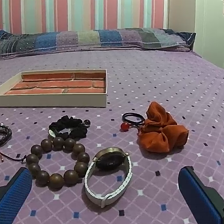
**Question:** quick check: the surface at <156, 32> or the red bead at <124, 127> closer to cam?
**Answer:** The red bead at <124, 127>.

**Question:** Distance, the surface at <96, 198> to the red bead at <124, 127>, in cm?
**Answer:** Approx. 16.5 cm.

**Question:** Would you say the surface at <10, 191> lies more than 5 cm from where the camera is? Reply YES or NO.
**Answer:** YES.

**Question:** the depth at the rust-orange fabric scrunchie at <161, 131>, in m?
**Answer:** Approx. 0.277 m.

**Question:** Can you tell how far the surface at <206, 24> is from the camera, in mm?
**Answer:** Approx. 1292 mm.

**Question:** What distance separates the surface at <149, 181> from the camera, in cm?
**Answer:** Approx. 22.5 cm.

